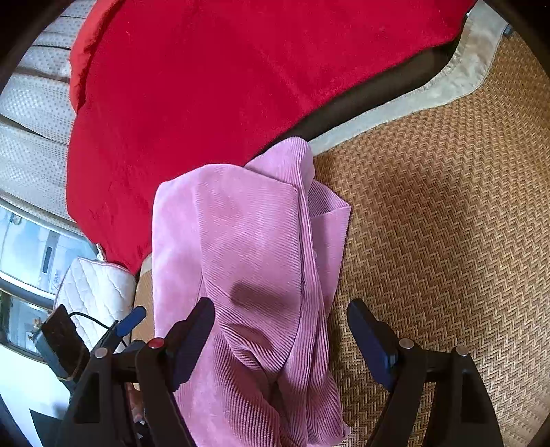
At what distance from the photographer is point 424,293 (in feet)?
0.38

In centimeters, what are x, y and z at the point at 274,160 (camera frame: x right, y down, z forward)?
(-0.2, -7.1, 17.6)

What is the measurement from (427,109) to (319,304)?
8.70 inches

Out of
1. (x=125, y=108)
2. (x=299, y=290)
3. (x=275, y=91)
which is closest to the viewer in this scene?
(x=299, y=290)

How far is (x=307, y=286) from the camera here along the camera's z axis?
141mm

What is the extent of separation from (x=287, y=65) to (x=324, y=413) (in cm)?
35.4

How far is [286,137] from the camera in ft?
0.88

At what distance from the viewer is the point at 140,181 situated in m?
0.40

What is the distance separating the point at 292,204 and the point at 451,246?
122mm

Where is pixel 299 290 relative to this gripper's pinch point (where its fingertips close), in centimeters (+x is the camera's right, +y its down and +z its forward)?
(1.4, -0.3, 0.9)

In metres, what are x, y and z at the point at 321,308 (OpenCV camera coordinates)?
(0.031, 0.047, 0.141)

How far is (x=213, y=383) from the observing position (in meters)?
0.11

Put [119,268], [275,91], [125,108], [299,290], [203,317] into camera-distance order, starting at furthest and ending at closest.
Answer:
[119,268] → [125,108] → [275,91] → [299,290] → [203,317]

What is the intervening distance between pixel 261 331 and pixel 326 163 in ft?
0.58

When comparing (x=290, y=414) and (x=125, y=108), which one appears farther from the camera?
(x=125, y=108)

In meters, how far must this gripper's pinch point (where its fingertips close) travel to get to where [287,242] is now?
0.04

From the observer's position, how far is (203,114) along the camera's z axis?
275 millimetres

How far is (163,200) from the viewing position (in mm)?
219

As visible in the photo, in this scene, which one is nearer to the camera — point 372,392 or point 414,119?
point 372,392

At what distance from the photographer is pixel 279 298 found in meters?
0.14

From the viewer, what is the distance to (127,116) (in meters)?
0.30

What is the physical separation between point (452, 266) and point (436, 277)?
0.01 metres

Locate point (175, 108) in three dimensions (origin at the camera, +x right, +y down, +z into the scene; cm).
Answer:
(-17.4, -22.5, 27.7)

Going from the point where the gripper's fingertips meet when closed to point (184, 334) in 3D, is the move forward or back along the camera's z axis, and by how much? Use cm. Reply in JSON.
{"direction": "back", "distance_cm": 5.1}

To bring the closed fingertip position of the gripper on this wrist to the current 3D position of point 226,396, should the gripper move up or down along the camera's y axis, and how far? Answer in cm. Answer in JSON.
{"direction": "down", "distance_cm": 5.4}

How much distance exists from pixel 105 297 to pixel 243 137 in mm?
703

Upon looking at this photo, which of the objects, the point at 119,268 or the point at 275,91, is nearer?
the point at 275,91
